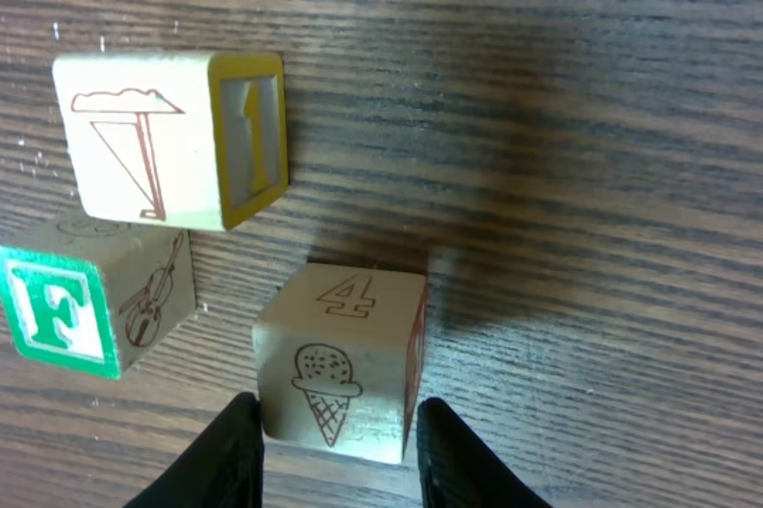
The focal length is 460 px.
Q: With left and right reversed by mistake, which of the yellow-faced cube near (166, 134) or the ice-cream cube near (334, 346) would be picked as 'the one on the right'?
A: the yellow-faced cube
Q: If a card slides sideways across the lens and the yellow-faced cube near (166, 134) is still visible after the ice-cream cube near (334, 346) is hidden, which side did the card come from, right or left?
A: right
Q: With a gradient filter shading the upper part of the frame, which of the yellow-faced cube near (166, 134) or the ice-cream cube near (334, 346) receives heavier shading?
A: the yellow-faced cube
Q: Using screen coordinates where y increases downward, is the dy needed to move a cursor from the ice-cream cube near (334, 346) to the yellow-faced cube near (166, 134) negative or positive?
A: negative
